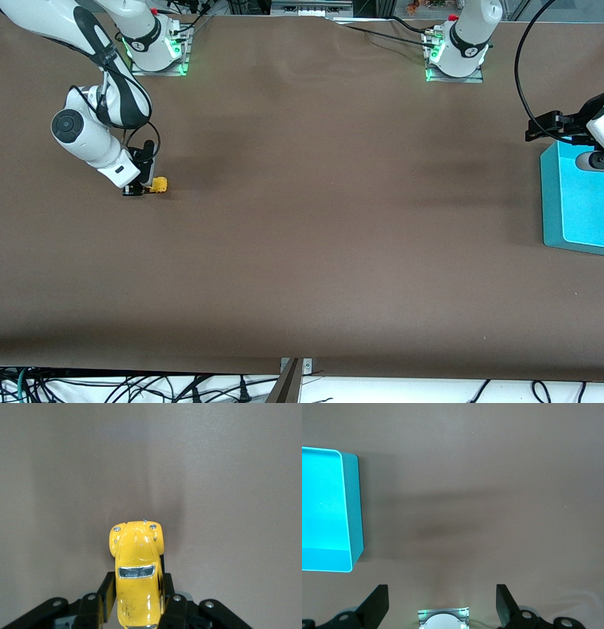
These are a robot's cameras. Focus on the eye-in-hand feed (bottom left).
Of the spot at (x=265, y=597) and the yellow beetle car at pixel (x=137, y=572), the camera is farther from the spot at (x=265, y=597).
The z-distance from the camera to the spot at (x=151, y=477) is 0.170 meters.
From where the picture was taken, the spot at (x=26, y=410) is about 0.167 meters away.
The photo places the spot at (x=31, y=487) at a depth of 0.173 meters.
The spot at (x=27, y=440) has a depth from the camera of 0.170 meters.
Taking depth into account, the yellow beetle car at pixel (x=137, y=572) and the spot at (x=26, y=410) are 0.178 meters apart.
In the real scene, the spot at (x=27, y=440) and the spot at (x=260, y=455) are separated by 0.218 meters, point to point.
The distance from the camera to the spot at (x=1, y=549) is 0.179 meters.
